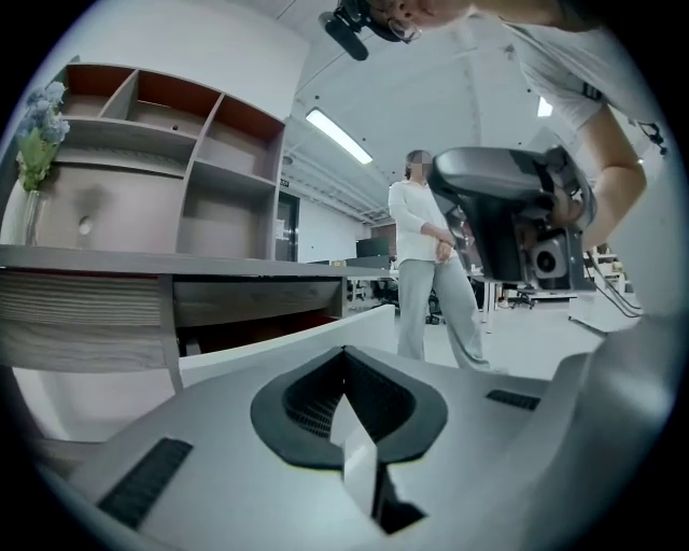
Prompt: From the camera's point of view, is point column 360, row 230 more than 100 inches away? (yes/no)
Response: Yes

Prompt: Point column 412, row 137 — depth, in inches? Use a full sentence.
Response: Point column 412, row 137 is at a depth of 74.3 inches.

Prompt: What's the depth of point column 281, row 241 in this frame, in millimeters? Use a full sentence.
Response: From where the picture was taken, point column 281, row 241 is about 3080 millimeters away.

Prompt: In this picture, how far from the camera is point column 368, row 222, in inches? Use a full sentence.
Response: Relative to the camera, point column 368, row 222 sits at a depth of 181.4 inches.

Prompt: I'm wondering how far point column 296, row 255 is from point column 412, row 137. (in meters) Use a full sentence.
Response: The segment joining point column 412, row 137 and point column 296, row 255 has a length of 2.954 meters.

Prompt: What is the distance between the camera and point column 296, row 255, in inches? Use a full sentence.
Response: Relative to the camera, point column 296, row 255 sits at a depth of 128.7 inches.

